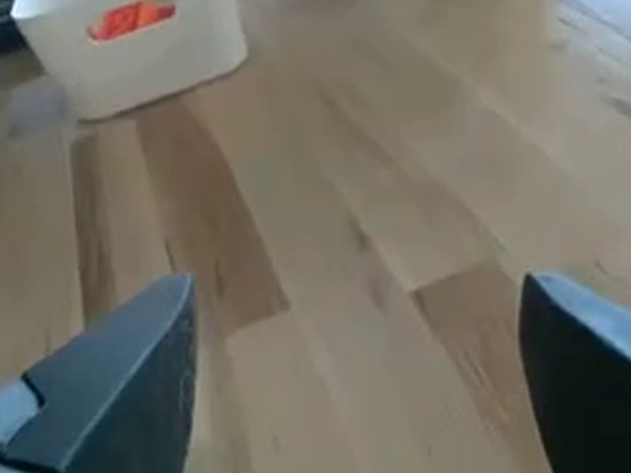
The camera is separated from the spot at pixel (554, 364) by 3.8 inches.
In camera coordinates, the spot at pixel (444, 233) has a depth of 13.7 inches.
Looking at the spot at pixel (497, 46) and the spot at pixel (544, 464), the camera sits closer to the spot at pixel (544, 464).
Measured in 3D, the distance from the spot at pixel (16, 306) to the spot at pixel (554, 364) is 13.2 inches.
